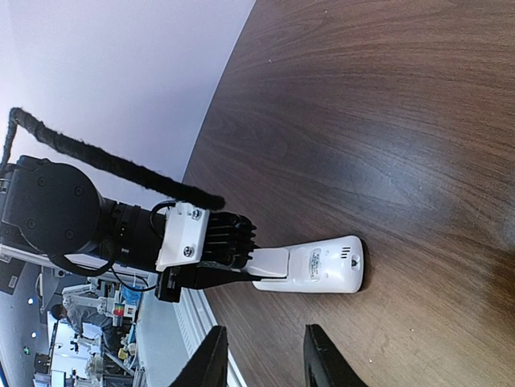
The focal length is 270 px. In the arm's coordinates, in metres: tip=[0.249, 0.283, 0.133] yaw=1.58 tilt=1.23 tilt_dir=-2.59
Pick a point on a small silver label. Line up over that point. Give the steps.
Small silver label: at (315, 254)
Where the gripper would land: (414, 321)
Gap right in the image ~ -0.067 m
Gap up in the image ~ 0.067 m
Image right, in the arm's axes = (cos(yaw), sin(yaw)) = (cos(1.58), sin(1.58)) = (-0.009, 1.000)
Image up, in the arm's axes = (-sin(yaw), cos(yaw)) = (-1.000, -0.009)
Move = gap right * image right + gap up * image up = -0.067 * (-0.009, 1.000) + 0.067 * (-1.000, -0.009) = (-0.066, -0.068) m
Target = tip + move = (0.249, 0.283) + (-0.066, -0.068) = (0.183, 0.215) m
Distance to move = sqrt((-0.066)**2 + (-0.068)**2) = 0.095 m
Lined up before the move (within 0.02 m)? 0.095 >= 0.02, so no
